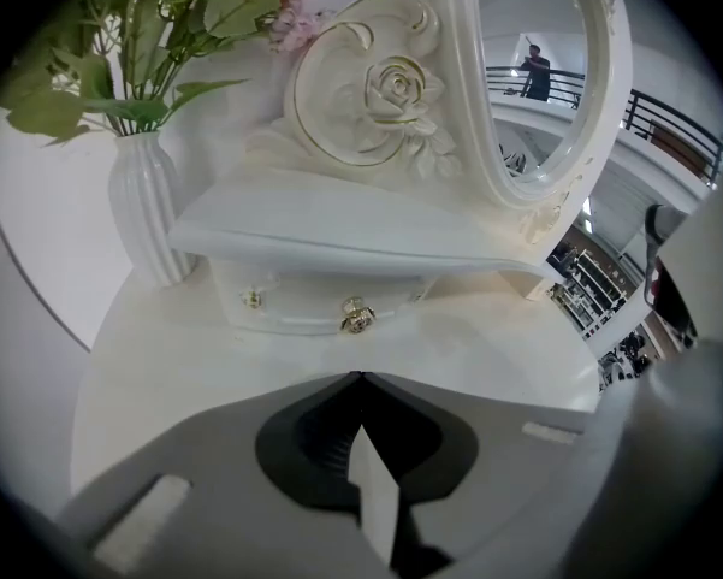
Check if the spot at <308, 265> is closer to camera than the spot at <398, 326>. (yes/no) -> Yes.
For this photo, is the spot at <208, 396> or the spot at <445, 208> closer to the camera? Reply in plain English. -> It's the spot at <208, 396>.
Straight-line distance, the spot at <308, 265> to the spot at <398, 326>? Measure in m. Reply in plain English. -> Just about 0.126 m.
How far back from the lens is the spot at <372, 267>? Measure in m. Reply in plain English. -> About 0.084 m from the camera.
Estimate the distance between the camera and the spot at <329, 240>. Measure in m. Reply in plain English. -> Looks like 0.075 m.
